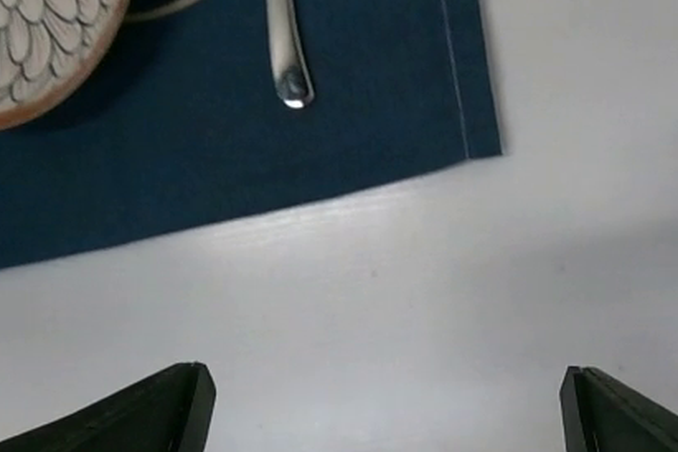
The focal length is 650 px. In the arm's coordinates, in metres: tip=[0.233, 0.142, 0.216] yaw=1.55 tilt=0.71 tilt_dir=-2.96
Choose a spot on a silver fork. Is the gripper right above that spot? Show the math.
Silver fork: at (292, 84)
Where the gripper would land: (467, 268)
Error right in the image ~ -0.091 m
Error up in the image ~ 0.095 m
Image right, in the arm's axes = (cos(yaw), sin(yaw)) = (cos(1.55), sin(1.55)) = (0.021, 1.000)
Image up, in the arm's axes = (-sin(yaw), cos(yaw)) = (-1.000, 0.021)
Move = error right * image right + error up * image up = -0.091 * (0.021, 1.000) + 0.095 * (-1.000, 0.021) = (-0.097, -0.089) m
Goal = tip + move = (0.233, 0.142) + (-0.097, -0.089) = (0.136, 0.053) m
Length of the move = sqrt((-0.097)**2 + (-0.089)**2) = 0.132 m
Lined up (within 0.02 m)? 0.132 >= 0.02, so no
